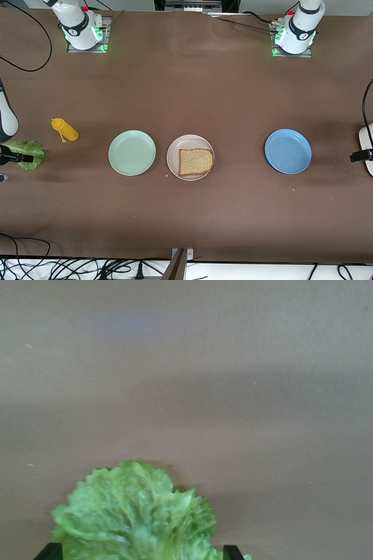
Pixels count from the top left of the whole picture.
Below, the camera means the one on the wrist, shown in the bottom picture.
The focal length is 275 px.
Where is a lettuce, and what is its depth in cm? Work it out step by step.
Position in the image: (136, 542)
Endpoints: (52, 540), (211, 540)
Size in the image = 211 - 52 = 159 px
Actual size ≈ 11.0 cm
Depth = focal length * actual size / size in the image = 275 * 11.0 / 159 = 19.0 cm
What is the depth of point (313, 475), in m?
0.189
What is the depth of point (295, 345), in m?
0.164
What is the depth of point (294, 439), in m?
0.181
